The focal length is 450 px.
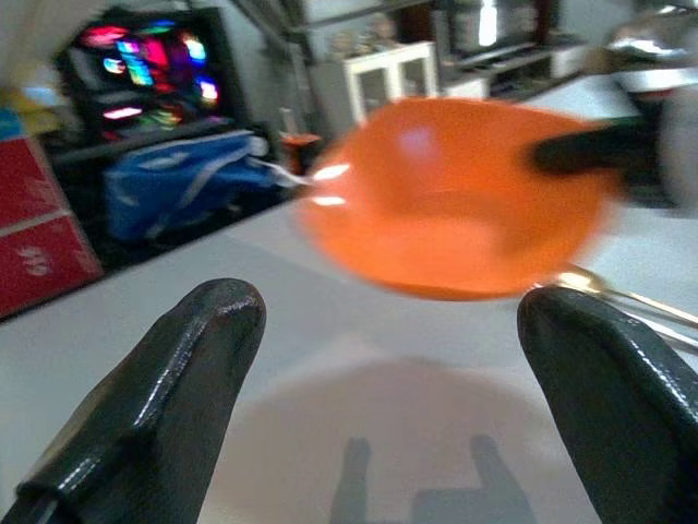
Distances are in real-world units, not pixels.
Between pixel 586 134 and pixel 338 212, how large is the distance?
0.167 m

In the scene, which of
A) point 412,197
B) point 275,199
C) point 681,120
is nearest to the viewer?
point 681,120

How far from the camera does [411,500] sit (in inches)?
9.38

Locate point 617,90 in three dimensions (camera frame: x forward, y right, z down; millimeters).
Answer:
(257, 153, -101)

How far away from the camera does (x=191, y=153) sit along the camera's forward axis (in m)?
0.792

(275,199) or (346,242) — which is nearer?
(346,242)

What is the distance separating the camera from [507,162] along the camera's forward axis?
1.091 ft

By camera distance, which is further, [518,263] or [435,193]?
[435,193]

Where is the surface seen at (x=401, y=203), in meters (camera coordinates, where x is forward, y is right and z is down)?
(0.351, 0.038, -0.047)

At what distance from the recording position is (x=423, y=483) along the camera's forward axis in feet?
0.808

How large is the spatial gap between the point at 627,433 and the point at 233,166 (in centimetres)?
79.3

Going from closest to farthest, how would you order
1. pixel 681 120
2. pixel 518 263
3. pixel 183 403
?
pixel 183 403, pixel 681 120, pixel 518 263

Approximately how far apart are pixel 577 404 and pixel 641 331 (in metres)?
0.018

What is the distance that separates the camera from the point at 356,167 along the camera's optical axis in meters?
0.339

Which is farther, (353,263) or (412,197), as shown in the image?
(412,197)

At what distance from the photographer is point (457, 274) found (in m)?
0.297

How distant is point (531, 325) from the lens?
0.097m

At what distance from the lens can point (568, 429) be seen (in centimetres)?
8.5

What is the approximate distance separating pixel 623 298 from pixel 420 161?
198mm

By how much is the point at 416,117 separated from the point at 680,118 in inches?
7.11

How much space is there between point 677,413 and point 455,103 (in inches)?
12.82

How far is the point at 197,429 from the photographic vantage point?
71mm

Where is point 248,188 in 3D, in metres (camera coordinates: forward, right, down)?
(0.814, -0.195, -0.137)
